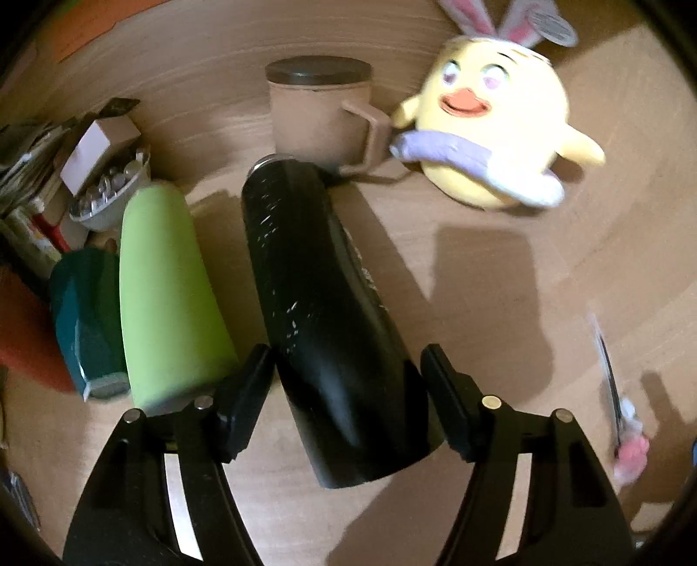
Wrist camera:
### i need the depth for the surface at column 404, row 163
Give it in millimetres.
Approximately 283 millimetres.

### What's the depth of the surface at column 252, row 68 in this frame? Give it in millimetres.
190 millimetres.

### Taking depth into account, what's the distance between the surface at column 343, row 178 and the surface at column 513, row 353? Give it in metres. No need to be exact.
Around 0.22 metres, point to point.

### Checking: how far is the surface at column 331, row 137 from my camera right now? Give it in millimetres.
I'd say 192 millimetres.

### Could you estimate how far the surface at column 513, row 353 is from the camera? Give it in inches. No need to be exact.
Approximately 7 inches.

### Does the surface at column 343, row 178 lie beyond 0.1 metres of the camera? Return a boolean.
True

